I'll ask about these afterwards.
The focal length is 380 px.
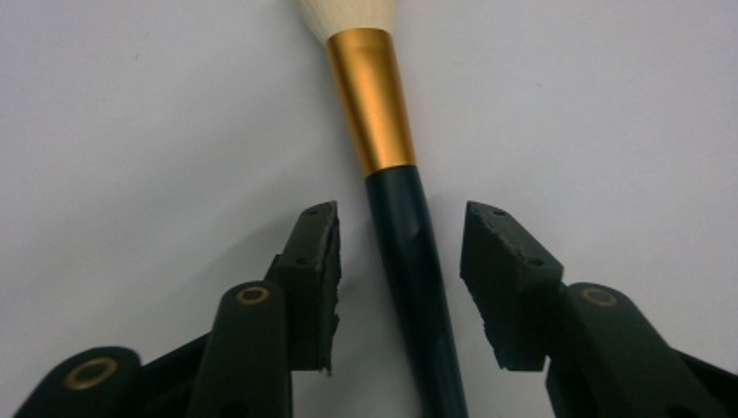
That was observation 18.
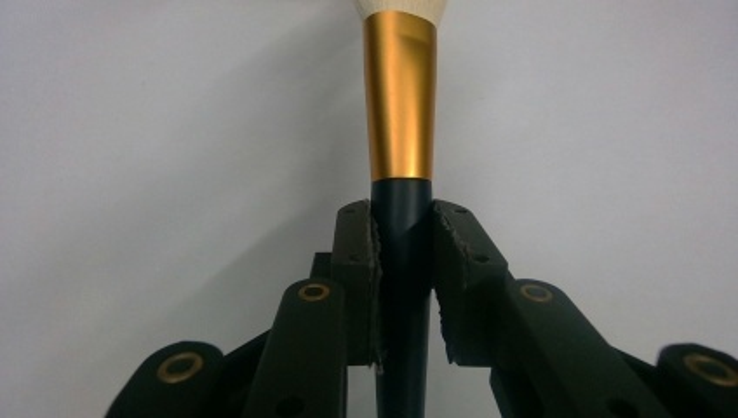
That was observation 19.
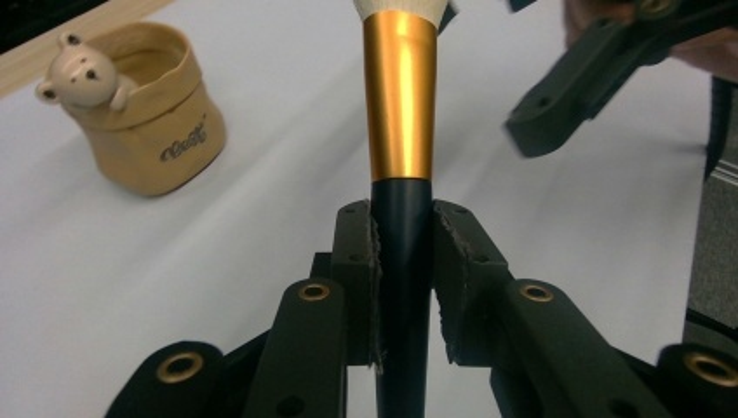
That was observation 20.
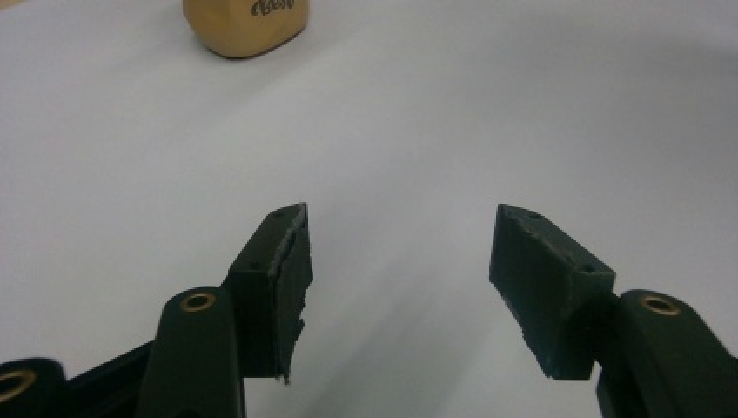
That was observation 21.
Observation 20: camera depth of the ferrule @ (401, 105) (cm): 9
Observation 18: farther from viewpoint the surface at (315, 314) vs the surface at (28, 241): surface at (28, 241)
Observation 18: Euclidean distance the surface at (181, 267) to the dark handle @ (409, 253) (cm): 7
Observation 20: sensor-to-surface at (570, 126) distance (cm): 12
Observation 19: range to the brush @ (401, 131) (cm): 9
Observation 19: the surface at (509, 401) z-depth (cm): 6
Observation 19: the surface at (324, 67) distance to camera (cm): 16
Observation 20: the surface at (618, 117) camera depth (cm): 32
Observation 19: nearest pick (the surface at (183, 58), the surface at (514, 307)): surface at (514, 307)
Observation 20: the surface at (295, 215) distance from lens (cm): 25
